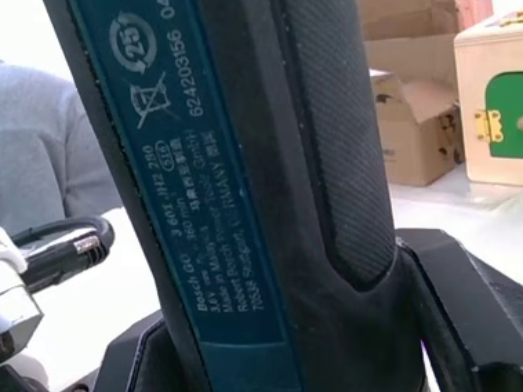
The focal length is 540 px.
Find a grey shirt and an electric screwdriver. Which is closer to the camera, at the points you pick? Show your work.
Grey shirt: pixel (31, 153), depth ≈ 86.4 cm
Electric screwdriver: pixel (213, 44), depth ≈ 5.5 cm
Depths: 5.5 < 86.4
Answer: electric screwdriver
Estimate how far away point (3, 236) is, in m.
0.133
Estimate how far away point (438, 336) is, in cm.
6.6
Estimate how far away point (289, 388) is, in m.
0.069
